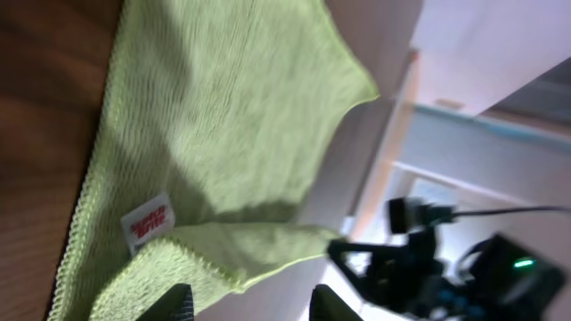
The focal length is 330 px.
Sorting the image centre and the small white tag located at (149, 219) by x descending, which comes first, the object or the centre?
1: the centre 2: the object
-> 1
Between saying the small white tag located at (149, 219) is on the photo's right and saying it is on the photo's left, which is accurate, the second or the first?
1: the first 2: the second
-> 2
